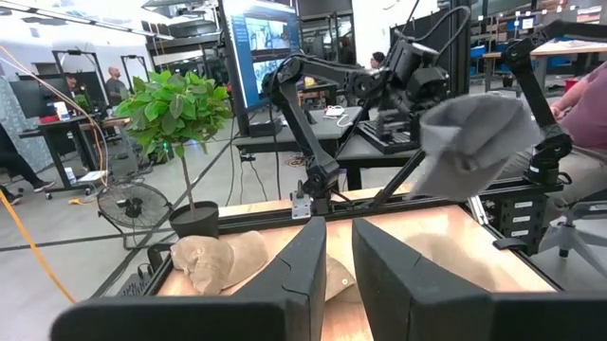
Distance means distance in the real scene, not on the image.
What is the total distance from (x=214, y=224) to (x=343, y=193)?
408 mm

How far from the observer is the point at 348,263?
64.6cm

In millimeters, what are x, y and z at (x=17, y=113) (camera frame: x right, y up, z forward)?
(-3817, 805, 4025)

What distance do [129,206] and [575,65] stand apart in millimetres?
5693

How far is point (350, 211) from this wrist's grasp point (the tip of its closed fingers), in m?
0.727

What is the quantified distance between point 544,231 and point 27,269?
3475 mm

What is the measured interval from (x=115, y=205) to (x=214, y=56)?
3.561 metres

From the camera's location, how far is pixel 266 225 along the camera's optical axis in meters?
0.828

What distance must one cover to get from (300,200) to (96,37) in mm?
5736

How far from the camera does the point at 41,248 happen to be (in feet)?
9.315

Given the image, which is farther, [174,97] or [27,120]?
[27,120]

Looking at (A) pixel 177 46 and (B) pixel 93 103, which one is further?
(A) pixel 177 46

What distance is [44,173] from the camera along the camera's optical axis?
4301 mm

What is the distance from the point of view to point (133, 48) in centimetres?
529.4

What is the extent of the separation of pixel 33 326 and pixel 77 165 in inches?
124.59

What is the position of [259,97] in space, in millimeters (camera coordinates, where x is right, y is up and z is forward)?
(-194, 319, 1276)

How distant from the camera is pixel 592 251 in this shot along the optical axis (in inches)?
64.87

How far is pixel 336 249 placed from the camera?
700mm

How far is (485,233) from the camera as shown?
0.679m

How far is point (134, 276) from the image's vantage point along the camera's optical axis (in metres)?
1.181

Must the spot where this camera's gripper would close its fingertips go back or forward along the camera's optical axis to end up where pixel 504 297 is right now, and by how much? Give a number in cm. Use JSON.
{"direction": "back", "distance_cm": 7.5}

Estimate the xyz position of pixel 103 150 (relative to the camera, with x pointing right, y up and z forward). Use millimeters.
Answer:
(-2995, 353, 4513)

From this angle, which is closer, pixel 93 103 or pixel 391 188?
pixel 391 188

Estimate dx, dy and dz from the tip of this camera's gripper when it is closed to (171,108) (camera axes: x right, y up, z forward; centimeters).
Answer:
(-26.3, 14.2, 46.5)

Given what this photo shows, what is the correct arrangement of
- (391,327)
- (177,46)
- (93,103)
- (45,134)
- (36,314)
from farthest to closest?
(177,46)
(93,103)
(45,134)
(36,314)
(391,327)

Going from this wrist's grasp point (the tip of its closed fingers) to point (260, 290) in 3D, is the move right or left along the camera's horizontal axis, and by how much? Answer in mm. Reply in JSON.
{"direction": "left", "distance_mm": 19}

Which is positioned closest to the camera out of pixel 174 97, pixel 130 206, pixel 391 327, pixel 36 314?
pixel 391 327
